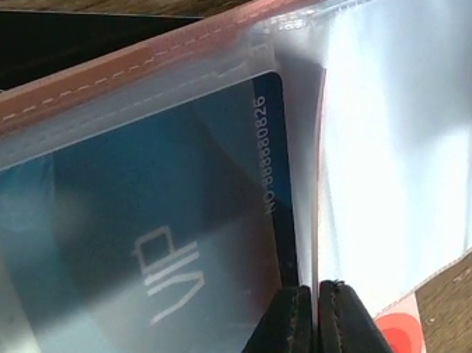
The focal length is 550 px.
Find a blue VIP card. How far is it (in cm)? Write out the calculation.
Position in the image: (143, 238)
Opposite edges: (31, 327), (293, 230)
Size in the image = √((293 − 31)² + (327 − 230)²) = 279 px
Physical size ≈ 5.3 cm
Depth = focal length × physical size ÷ size in the image = 550 × 5.3 ÷ 279 = 10.4 cm
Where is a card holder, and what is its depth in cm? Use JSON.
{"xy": [377, 53], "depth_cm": 12.7}
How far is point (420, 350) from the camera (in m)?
0.203
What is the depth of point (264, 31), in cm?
10.8
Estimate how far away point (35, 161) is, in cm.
8.2
